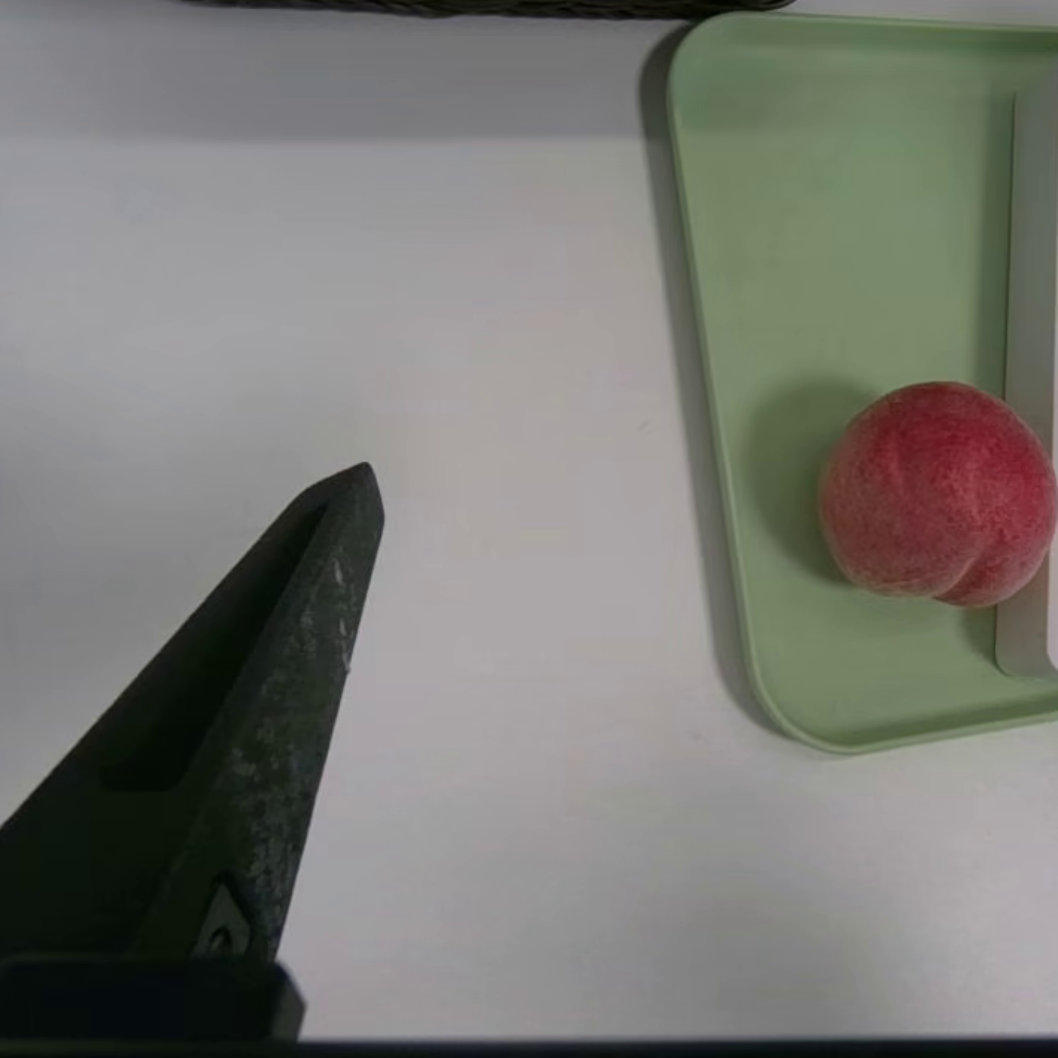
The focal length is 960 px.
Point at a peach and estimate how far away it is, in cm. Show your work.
Position in the image: (936, 482)
Edge pixels: (824, 474), (1055, 509)
Span in the image = √((1055 − 824)² + (509 − 474)²) = 234 px
Actual span ≈ 6.8 cm
Depth = focal length × actual span ÷ span in the image = 960 × 6.8 ÷ 234 = 27.9 cm
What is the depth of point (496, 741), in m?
0.299
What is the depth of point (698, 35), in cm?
34.7
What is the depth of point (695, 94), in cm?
35.2
